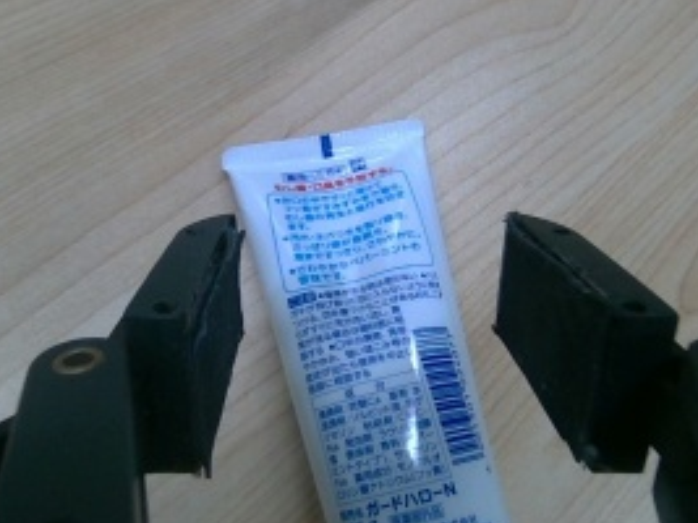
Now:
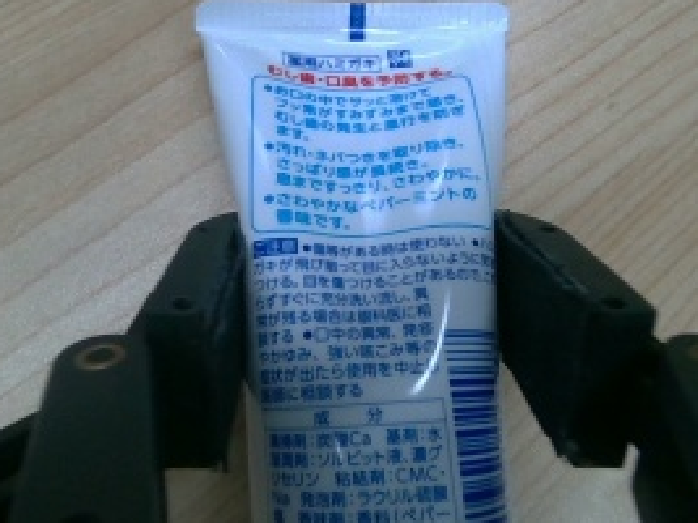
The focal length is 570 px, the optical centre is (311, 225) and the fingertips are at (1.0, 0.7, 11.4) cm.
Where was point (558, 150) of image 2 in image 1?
[493, 215]
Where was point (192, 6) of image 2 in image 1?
[218, 153]
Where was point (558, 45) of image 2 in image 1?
[488, 145]
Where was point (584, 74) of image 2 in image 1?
[507, 163]
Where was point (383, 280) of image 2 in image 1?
[371, 305]
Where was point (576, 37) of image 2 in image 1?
[500, 139]
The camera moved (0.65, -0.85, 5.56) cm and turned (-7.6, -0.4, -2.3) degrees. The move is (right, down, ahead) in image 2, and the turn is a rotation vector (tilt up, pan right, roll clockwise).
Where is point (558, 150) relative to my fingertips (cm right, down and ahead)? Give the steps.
Same point in image 1: (493, 215)
Lens distortion: small
Without the rotation = (493, 215) rotated by (7.6, 0.4, 2.3) degrees = (501, 146)
Parallax in x = 501 - 558 = -57 px
Pixels from centre = 501 - 311 = 190 px
Depth = (focal length * move right - pixels from centre * move ahead) / parallax = (570 * 0.65 - 190 * 5.56) / (-57) = (370.5 - 1056.4) / (-57) = -685.9 / (-57) = 12.0 cm
Right of the camera = (x - centre x) * depth / focal length = (558 - 311) * 12.0 / 570 = 5.2 cm
Down from the camera = (y - centre y) * depth / focal length = (150 - 225) * 12.0 / 570 = -1.6 cm
From the fingertips = (right, down, depth) - fingertips = (5.2, -1.6, 12.0) - (1.0, 0.7, 11.4) = (4.2, -2.3, 0.6) cm
Between the fingers? no
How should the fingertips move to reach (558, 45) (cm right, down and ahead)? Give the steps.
Same point in image 1: (488, 145)
Lens distortion: small
Without the rotation = (488, 145) rotated by (7.6, 0.4, 2.3) degrees = (502, 73)
Parallax in x = 502 - 558 = -56 px
Pixels from centre = 502 - 311 = 191 px
Depth = (focal length * move right - pixels from centre * move ahead) / parallax = (570 * 0.65 - 191 * 5.56) / (-56) = (370.5 - 1061.96) / (-56) = -691.46 / (-56) = 12.3 cm
Right of the camera = (x - centre x) * depth / focal length = (558 - 311) * 12.3 / 570 = 5.3 cm
Down from the camera = (y - centre y) * depth / focal length = (45 - 225) * 12.3 / 570 = -3.9 cm
From the fingertips = (right, down, depth) - fingertips = (5.3, -3.9, 12.3) - (1.0, 0.7, 11.4) = (4.3, -4.6, 0.9) cm
Between the fingers? no
